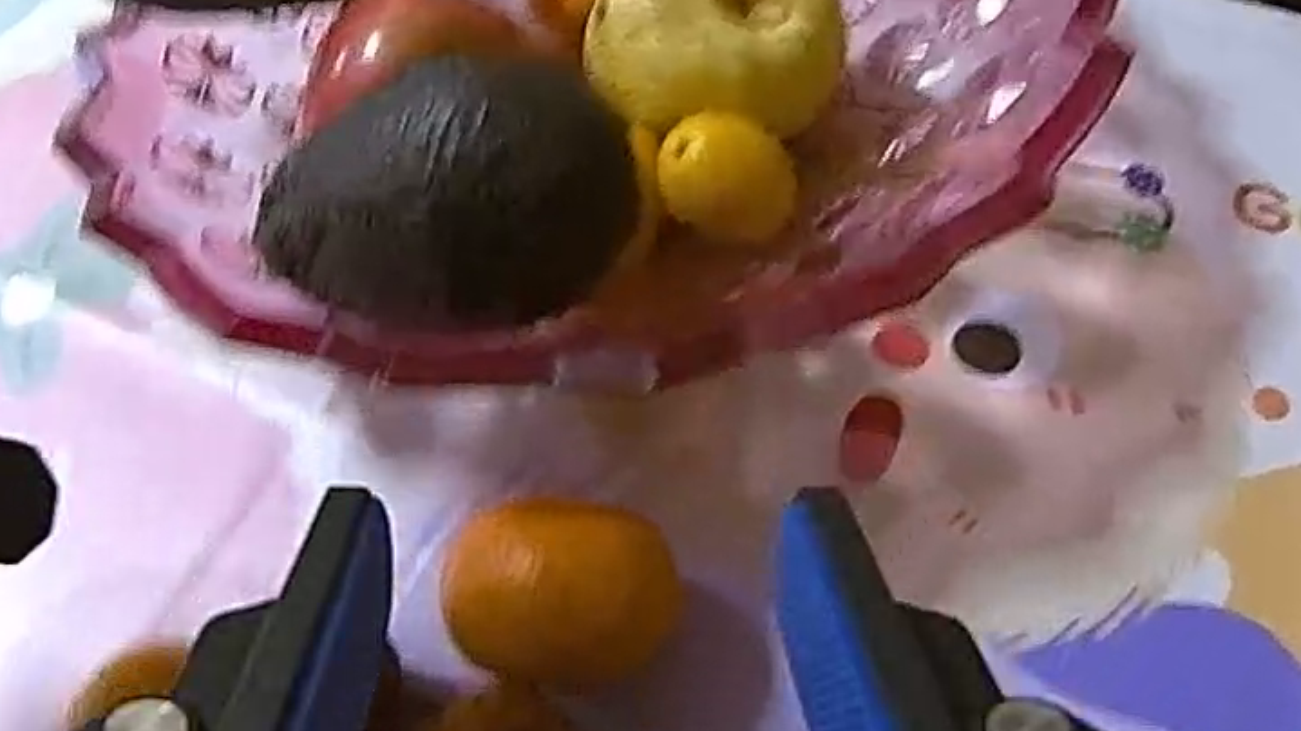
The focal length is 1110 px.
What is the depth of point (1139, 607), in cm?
20.6
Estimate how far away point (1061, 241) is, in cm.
27.9
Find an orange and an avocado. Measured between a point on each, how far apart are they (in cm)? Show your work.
Orange: at (561, 594), depth ≈ 18.9 cm
Avocado: at (471, 194), depth ≈ 18.9 cm
Difference in the image plane ≈ 7.2 cm
Depth difference = 18.9 - 18.9 = 0.0 cm
Total distance = √(difference in the image plane² + depth difference²) = √(7.2² + 0.0²) = 7.2 cm
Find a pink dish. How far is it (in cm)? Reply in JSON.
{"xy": [985, 64], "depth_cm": 26.8}
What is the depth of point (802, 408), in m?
0.256
